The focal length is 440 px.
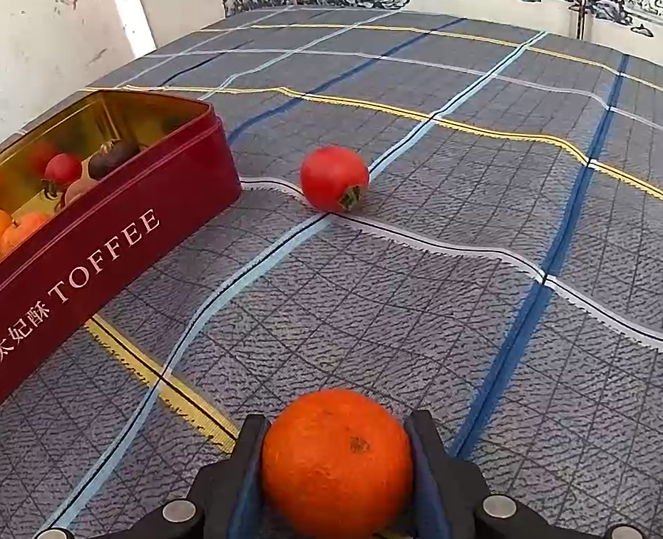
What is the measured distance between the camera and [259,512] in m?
0.092

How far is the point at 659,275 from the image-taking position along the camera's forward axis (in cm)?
14.9

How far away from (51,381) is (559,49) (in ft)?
1.652

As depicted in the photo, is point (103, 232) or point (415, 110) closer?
point (103, 232)

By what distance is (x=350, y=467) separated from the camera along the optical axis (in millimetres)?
90

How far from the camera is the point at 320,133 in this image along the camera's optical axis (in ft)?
0.869

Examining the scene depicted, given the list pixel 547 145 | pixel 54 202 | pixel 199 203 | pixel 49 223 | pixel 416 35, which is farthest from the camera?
pixel 416 35

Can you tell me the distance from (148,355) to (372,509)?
0.357ft

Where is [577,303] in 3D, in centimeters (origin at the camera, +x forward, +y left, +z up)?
(14.5, -9.2, -1.1)

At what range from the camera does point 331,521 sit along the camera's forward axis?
0.087 metres

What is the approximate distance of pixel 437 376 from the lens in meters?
0.133

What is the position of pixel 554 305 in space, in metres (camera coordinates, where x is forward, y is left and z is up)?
(0.145, -0.082, -0.012)

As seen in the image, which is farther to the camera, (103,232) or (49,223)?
(103,232)

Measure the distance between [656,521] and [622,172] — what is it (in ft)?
0.618

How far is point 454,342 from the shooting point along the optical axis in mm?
141

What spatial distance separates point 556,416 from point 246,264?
133mm

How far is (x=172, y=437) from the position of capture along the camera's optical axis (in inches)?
5.11

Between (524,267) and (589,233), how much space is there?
0.145ft

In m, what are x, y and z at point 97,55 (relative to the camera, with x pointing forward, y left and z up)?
(0.945, 0.614, 0.584)

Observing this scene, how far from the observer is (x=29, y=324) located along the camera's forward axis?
0.504ft

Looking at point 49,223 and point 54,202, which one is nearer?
point 49,223

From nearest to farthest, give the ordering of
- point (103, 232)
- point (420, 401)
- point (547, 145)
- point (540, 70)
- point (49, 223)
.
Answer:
point (420, 401) < point (49, 223) < point (103, 232) < point (547, 145) < point (540, 70)

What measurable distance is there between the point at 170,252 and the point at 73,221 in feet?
0.181
